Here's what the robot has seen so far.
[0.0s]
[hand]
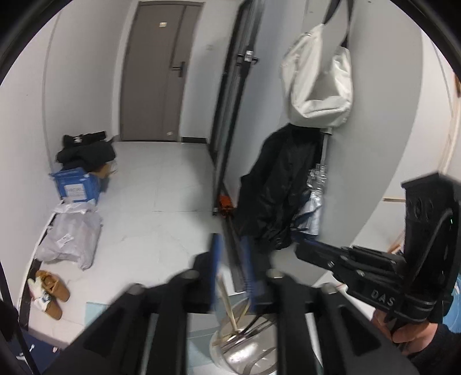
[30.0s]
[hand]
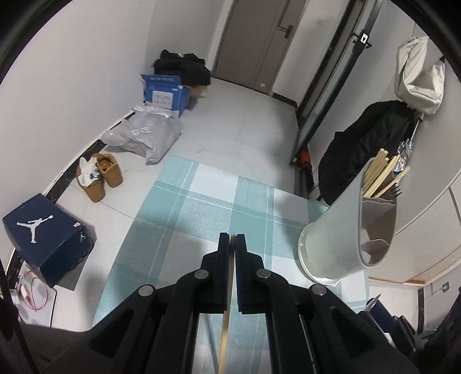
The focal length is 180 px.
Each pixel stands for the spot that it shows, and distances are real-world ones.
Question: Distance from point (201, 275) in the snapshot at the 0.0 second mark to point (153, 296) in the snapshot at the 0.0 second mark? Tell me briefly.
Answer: Roughly 2.7 cm.

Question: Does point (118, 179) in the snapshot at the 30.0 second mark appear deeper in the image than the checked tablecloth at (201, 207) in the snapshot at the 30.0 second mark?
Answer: Yes.

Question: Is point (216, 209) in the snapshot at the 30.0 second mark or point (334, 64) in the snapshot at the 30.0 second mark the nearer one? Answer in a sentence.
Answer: Point (216, 209) in the snapshot at the 30.0 second mark sits closer.

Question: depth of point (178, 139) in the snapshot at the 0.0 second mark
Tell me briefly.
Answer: Roughly 225.7 cm.

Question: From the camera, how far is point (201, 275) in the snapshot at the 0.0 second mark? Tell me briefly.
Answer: 8.2 cm, roughly.

